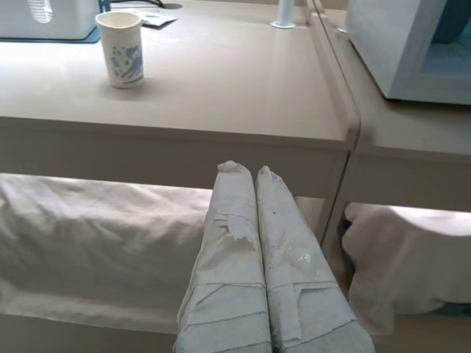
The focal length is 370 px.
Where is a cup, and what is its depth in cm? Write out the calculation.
Position in the image: (120, 50)
Opposite edges: (103, 52), (141, 46)
Span in pixels = √((141 - 103)² + (52 - 46)²) = 38 px
True span ≈ 5.5 cm
Distance from the camera = focal length × true span / span in pixels = 370 × 5.5 / 38 = 53.6 cm
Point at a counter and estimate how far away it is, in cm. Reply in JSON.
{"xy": [220, 102], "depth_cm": 52.7}
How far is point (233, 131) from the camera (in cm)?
46.7
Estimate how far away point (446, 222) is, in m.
0.719
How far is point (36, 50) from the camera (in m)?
0.664
